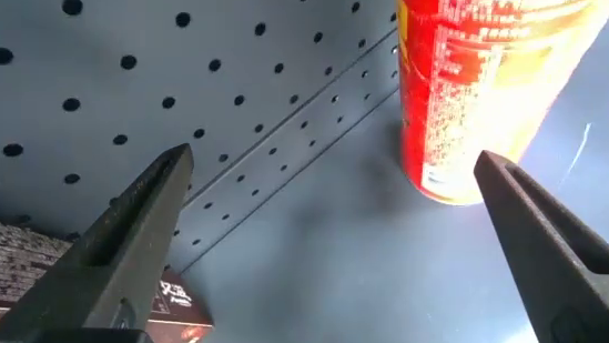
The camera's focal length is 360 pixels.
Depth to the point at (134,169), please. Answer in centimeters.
roughly 17.7 centimeters
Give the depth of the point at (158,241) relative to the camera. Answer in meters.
roughly 0.100 meters
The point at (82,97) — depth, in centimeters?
roughly 13.9 centimeters
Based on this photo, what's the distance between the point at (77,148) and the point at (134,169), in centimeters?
roughly 2.9 centimeters
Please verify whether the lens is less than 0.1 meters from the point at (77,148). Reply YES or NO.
NO
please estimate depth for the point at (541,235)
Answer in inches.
roughly 3.5 inches
